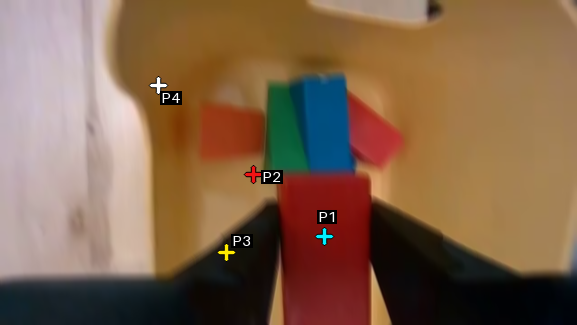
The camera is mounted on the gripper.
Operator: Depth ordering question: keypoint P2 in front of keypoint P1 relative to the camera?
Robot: no
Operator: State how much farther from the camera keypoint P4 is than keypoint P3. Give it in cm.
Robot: 6.3 cm
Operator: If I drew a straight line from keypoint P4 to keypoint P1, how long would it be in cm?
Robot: 9.9 cm
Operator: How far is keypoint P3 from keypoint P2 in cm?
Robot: 14.2 cm
